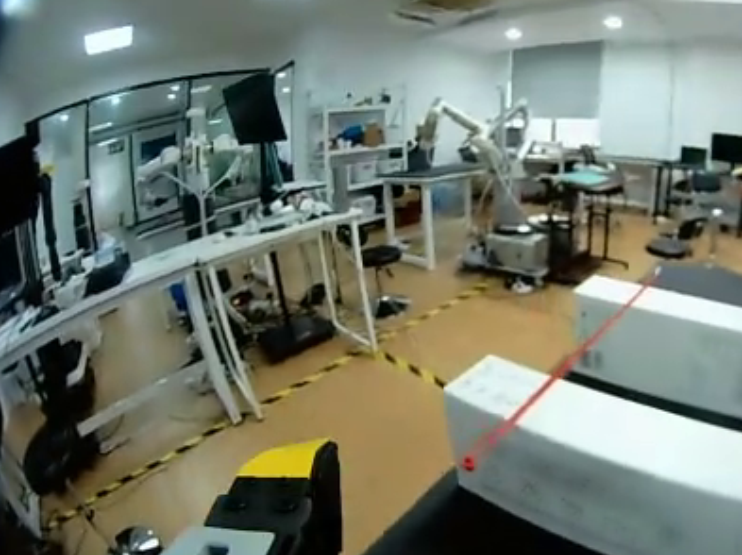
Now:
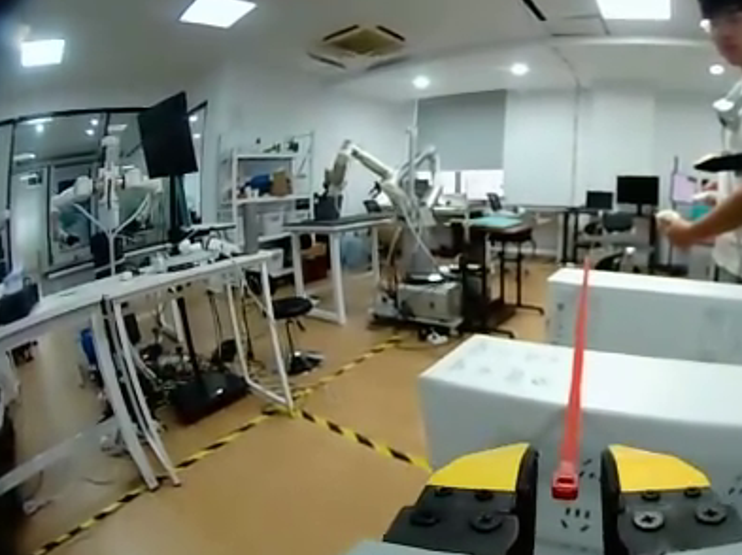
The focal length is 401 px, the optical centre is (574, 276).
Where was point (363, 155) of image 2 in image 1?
[453, 112]
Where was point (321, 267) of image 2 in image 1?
[414, 212]
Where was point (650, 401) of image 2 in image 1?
[572, 432]
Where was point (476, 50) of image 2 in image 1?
[567, 4]
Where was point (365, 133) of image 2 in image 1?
[459, 82]
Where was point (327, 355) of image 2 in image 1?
[414, 300]
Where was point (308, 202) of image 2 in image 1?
[402, 151]
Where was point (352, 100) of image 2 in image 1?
[444, 52]
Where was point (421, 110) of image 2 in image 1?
[516, 59]
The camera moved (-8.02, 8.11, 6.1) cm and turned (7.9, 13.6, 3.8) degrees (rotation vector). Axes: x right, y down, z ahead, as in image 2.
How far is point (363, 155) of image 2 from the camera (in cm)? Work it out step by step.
Match in image 1: (453, 112)
Lens distortion: too large to triangulate
Estimated depth: about 230.9 cm
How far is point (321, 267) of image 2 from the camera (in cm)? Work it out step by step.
Match in image 1: (414, 212)
Lens distortion: too large to triangulate
Estimated depth: about 395.2 cm
